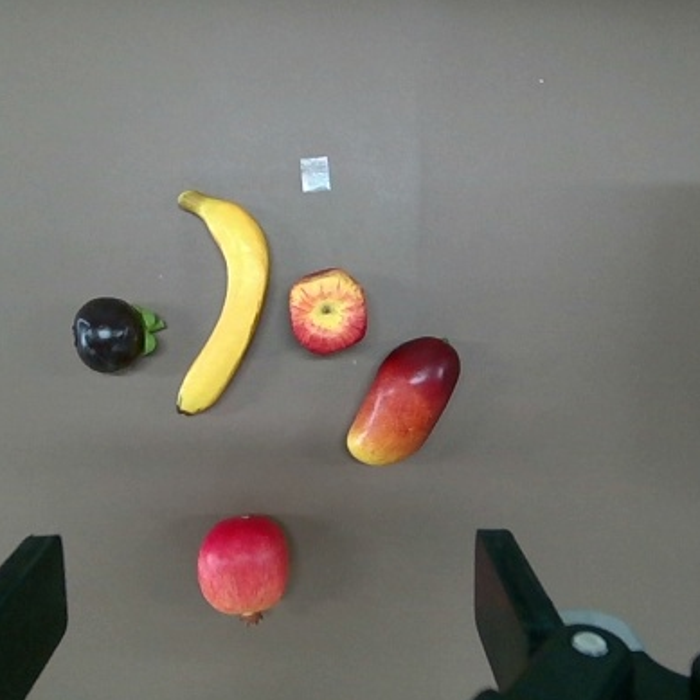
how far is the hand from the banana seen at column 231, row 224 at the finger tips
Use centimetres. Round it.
Roughly 44 cm.

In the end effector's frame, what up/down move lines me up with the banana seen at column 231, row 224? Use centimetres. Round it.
8 cm up.

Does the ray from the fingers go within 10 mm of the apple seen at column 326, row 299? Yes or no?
No.

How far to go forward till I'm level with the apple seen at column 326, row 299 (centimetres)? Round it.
Roughly 39 cm.

